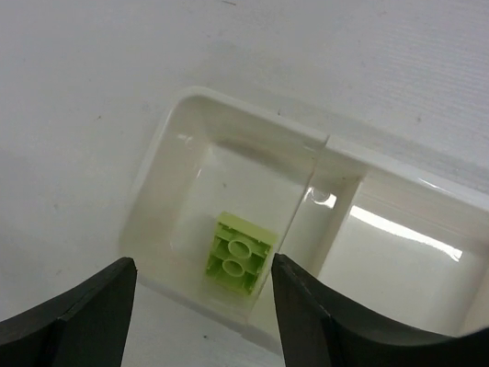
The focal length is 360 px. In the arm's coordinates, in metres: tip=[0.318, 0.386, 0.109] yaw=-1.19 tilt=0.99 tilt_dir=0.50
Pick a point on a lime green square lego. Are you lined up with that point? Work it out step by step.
Lime green square lego: pixel (242, 246)
Spot straight below the gripper: (222, 262)
Offset right in the image ≈ 0.011 m
Offset up in the image ≈ 0.008 m
Image right, in the arm's axes = (cos(yaw), sin(yaw)) = (cos(-1.19), sin(-1.19)) = (0.372, -0.928)
Image up, in the arm's axes = (-sin(yaw), cos(yaw)) = (0.928, 0.372)
Move = offset right × image right + offset up × image up = 0.011 × (0.372, -0.928) + 0.008 × (0.928, 0.372) = (0.012, -0.007) m
Goal = tip + move = (0.318, 0.386) + (0.012, -0.007) = (0.330, 0.379) m
Length of the move = √(0.012² + (-0.007)²) = 0.014 m
Lined up (within 0.02 m)? 0.014 < 0.02, so yes
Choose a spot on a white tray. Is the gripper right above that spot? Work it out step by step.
White tray: pixel (409, 242)
Spot straight below the gripper: (222, 262)
Offset right in the image ≈ 0.103 m
Offset up in the image ≈ 0.009 m
Image right, in the arm's axes = (cos(yaw), sin(yaw)) = (cos(-1.19), sin(-1.19)) = (0.372, -0.928)
Image up, in the arm's axes = (-sin(yaw), cos(yaw)) = (0.928, 0.372)
Move = offset right × image right + offset up × image up = 0.103 × (0.372, -0.928) + 0.009 × (0.928, 0.372) = (0.047, -0.092) m
Goal = tip + move = (0.318, 0.386) + (0.047, -0.092) = (0.365, 0.294) m
Length of the move = √(0.047² + (-0.092)²) = 0.103 m
Lined up (within 0.02 m)? 0.103 ≥ 0.02, so no
